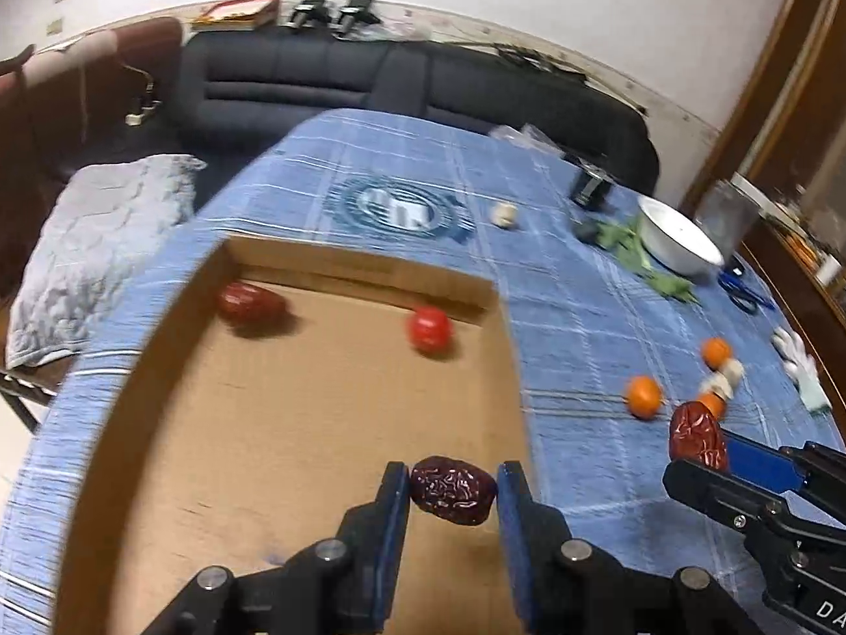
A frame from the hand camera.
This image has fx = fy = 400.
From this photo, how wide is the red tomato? about 1.1 in
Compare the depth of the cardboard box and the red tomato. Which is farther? the red tomato
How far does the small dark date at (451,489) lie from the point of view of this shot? about 4.4 in
